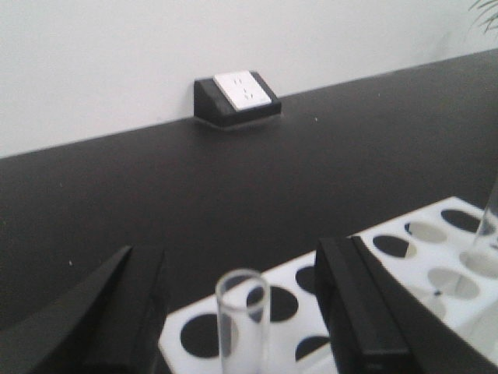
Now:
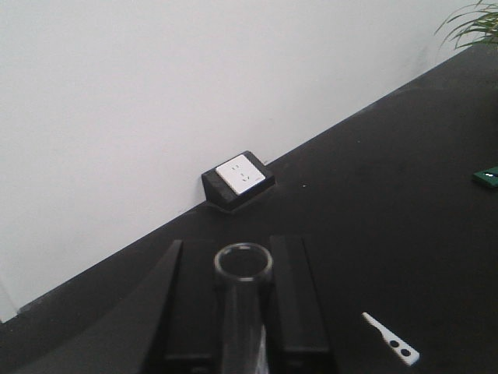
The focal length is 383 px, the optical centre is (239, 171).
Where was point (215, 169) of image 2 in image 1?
[213, 77]
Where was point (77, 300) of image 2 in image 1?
out of view
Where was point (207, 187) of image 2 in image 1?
[199, 96]
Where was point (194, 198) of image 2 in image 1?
[180, 108]
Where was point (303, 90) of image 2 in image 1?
[326, 23]
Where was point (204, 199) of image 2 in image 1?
[191, 114]
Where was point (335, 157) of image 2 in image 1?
[353, 102]
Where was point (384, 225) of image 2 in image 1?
[420, 163]
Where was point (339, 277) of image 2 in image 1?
[369, 202]
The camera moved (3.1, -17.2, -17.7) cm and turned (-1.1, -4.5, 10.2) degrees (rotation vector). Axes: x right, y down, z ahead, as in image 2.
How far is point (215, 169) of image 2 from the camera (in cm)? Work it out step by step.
In image 1: (213, 77)
Lens distortion: small
With the camera's turn undone = (213, 77) rotated by (1.1, 4.5, -10.2) degrees = (226, 73)
Parallax in y = 73 - 169 = -96 px
Pixels from centre = 73 - 171 = -98 px
Depth = (focal length × move down - pixels from centre × move ahead) / parallax = (383 × (-17.2) - (-98) × (-17.7)) / (-96) = (-6587.6 - 1734.6) / (-96) = -8322.2 / (-96) = 86.7 cm
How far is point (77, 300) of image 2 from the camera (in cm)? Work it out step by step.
In image 1: out of view, so can't triangulate
Estimated depth ≈ 67.2 cm
